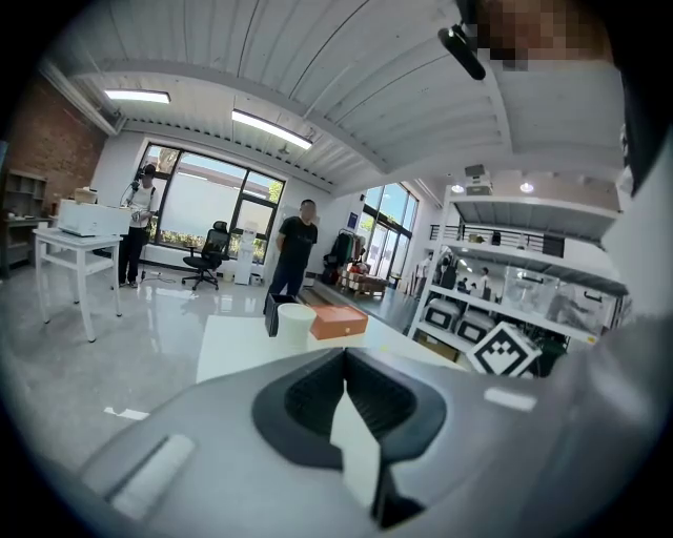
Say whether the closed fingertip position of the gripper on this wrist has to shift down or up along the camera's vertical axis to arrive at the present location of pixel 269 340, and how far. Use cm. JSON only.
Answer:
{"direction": "down", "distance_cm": 16.1}

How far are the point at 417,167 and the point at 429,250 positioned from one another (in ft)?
19.332

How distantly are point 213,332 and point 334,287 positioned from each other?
3318mm

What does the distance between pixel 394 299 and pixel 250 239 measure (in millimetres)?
3715

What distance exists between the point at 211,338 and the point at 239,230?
3.670m

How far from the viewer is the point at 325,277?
158.43 inches

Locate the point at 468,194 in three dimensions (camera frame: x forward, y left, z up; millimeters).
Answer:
(1256, -1287, 753)

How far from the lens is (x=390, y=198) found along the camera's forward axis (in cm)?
529.4

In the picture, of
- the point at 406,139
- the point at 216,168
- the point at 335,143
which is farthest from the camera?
the point at 216,168

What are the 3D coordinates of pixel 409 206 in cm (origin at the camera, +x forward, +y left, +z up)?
(593.8, -281.1, 257.9)

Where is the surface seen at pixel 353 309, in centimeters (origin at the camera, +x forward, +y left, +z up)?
(71.7, -6.0, -18.6)

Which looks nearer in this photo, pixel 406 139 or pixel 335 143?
pixel 406 139

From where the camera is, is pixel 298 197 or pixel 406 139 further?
pixel 298 197

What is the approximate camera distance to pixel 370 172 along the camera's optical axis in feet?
9.182

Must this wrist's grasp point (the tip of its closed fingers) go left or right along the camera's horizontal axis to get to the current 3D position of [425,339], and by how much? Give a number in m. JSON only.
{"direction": "right", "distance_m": 0.775}

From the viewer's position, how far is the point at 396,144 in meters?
1.902

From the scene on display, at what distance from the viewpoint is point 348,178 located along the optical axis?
3.387 metres

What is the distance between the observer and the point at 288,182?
340.1 cm

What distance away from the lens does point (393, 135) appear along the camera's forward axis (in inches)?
68.13

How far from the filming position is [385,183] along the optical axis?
2.727 meters

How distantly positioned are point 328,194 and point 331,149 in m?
1.570

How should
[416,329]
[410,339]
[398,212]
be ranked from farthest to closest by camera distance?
1. [398,212]
2. [416,329]
3. [410,339]

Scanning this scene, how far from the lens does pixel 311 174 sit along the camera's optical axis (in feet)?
11.574

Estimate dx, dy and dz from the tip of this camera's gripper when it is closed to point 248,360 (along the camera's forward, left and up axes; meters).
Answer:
(0.208, 0.229, -0.168)

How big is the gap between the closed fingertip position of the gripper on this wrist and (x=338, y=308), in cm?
58.9

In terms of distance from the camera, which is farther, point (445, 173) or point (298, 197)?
point (298, 197)

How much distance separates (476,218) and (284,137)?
259.4cm
